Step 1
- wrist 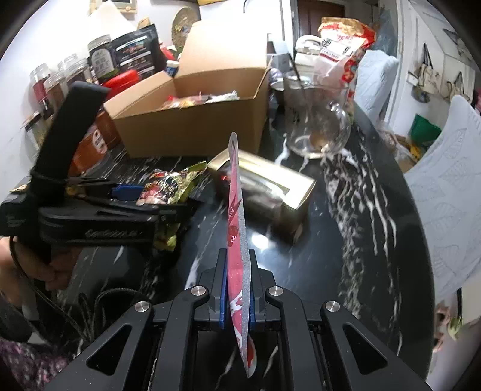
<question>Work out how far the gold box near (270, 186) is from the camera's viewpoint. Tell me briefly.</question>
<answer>I'd say 15.4 cm.</answer>
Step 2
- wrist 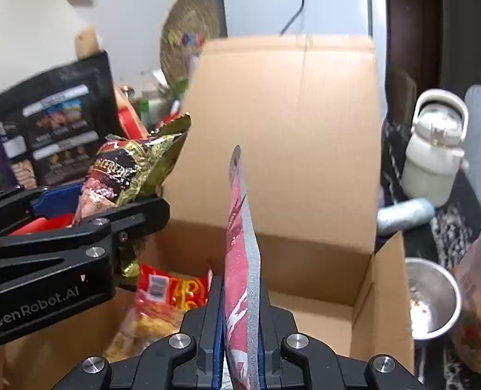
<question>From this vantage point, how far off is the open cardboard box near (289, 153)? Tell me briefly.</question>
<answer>It's roughly 27.6 cm from the lens.</answer>
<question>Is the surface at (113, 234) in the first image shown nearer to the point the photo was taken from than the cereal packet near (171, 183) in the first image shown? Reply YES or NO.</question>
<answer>YES</answer>
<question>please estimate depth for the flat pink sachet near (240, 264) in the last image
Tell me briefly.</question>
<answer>Depth: 8.9 cm.</answer>
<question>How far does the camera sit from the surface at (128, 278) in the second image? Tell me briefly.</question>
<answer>13.5 cm.</answer>
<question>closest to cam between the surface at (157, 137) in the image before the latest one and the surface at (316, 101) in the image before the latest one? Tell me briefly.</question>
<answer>Looks like the surface at (316, 101) in the image before the latest one.</answer>
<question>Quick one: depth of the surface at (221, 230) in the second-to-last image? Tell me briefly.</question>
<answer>The depth is 18.3 cm.</answer>
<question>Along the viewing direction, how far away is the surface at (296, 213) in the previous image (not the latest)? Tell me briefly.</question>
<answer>I'd say 14.3 cm.</answer>
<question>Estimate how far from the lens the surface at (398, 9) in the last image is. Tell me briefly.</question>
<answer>About 246.5 cm.</answer>
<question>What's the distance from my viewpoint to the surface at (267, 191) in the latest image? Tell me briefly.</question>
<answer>The camera is 27.3 cm from the surface at (267, 191) in the latest image.</answer>
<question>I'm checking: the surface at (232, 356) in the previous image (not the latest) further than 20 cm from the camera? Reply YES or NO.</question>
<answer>NO</answer>
